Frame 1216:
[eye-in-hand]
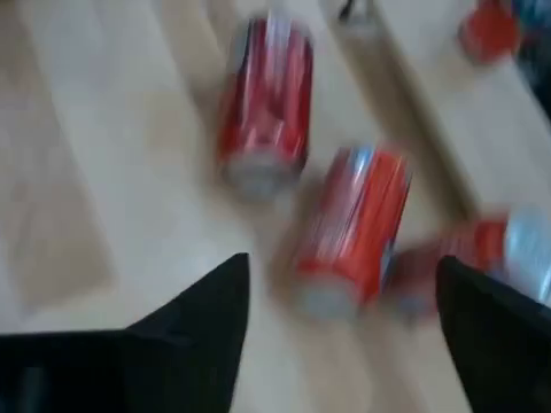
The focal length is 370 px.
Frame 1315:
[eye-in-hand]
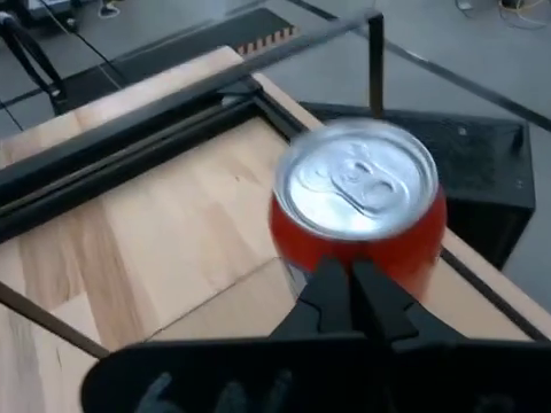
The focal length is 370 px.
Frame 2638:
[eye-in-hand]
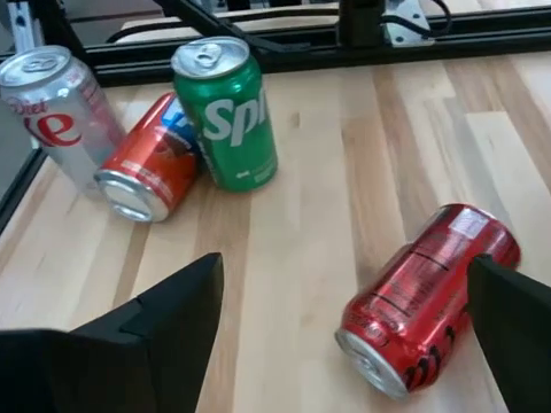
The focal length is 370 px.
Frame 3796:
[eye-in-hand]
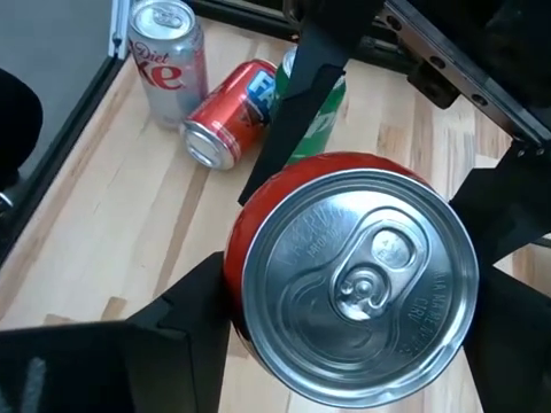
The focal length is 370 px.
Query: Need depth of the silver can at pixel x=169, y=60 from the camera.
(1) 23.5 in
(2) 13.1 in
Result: (2)
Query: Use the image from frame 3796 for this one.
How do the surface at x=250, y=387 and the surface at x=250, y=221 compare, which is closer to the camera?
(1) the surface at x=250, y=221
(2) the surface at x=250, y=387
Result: (1)
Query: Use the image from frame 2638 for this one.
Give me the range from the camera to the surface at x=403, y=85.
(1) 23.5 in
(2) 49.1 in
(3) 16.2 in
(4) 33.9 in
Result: (3)
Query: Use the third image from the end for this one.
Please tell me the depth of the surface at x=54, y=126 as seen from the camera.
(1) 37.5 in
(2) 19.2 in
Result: (2)
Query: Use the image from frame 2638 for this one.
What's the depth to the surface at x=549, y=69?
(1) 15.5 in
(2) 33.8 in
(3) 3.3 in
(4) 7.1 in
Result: (1)
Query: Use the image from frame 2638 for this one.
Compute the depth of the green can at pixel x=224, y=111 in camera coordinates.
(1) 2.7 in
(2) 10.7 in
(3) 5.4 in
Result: (2)
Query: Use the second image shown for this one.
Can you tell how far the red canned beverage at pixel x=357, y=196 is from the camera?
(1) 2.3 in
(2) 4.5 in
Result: (2)
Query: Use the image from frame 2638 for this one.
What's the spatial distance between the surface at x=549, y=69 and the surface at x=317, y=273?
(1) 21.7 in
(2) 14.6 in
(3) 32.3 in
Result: (2)
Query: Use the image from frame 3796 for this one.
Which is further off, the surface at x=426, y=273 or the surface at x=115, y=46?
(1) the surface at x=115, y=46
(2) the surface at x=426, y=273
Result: (1)
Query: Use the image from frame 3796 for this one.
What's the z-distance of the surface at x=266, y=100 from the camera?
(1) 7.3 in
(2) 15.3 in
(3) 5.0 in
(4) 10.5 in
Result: (2)
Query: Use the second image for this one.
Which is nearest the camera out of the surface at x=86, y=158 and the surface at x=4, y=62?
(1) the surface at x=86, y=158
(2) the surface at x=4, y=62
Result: (1)
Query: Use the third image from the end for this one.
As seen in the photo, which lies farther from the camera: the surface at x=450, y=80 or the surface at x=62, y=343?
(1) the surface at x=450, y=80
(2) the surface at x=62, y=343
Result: (1)
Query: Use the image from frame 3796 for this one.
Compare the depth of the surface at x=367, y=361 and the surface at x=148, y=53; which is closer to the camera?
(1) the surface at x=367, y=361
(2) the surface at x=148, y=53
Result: (1)
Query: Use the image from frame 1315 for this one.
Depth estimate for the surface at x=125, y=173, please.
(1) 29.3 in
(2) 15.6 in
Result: (2)
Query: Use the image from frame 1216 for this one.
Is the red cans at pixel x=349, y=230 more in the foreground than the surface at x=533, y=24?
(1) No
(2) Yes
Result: (2)
